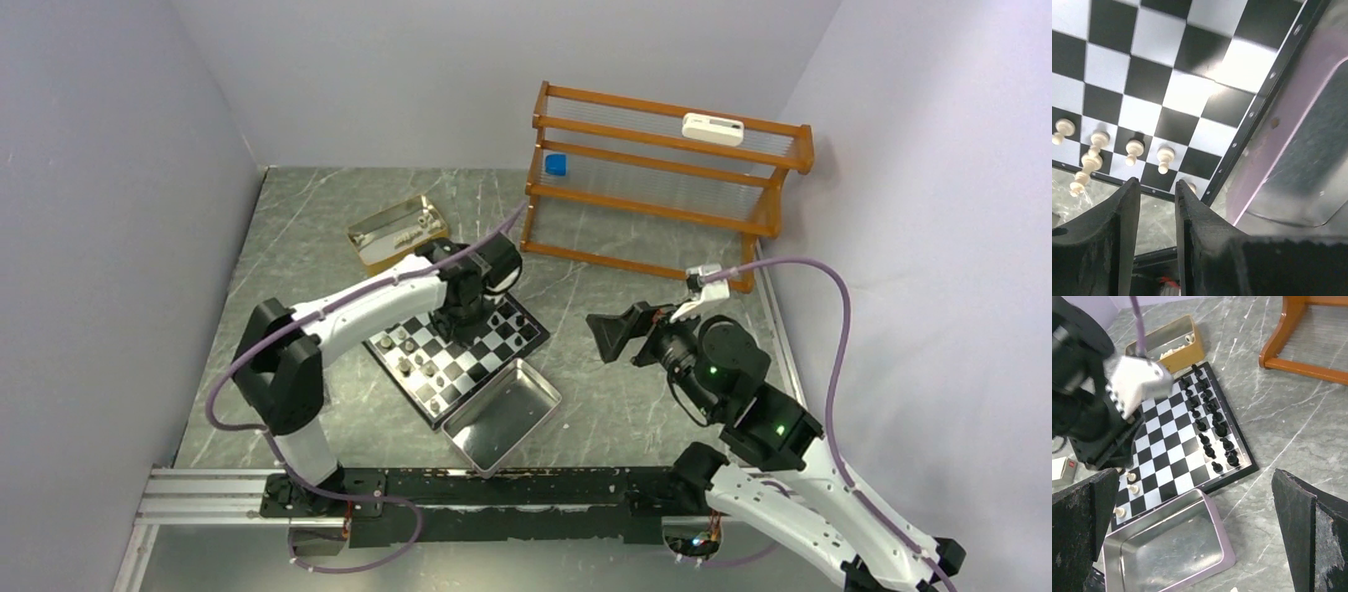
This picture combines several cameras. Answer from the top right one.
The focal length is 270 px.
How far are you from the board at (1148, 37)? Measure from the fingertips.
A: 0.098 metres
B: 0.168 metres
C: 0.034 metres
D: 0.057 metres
A
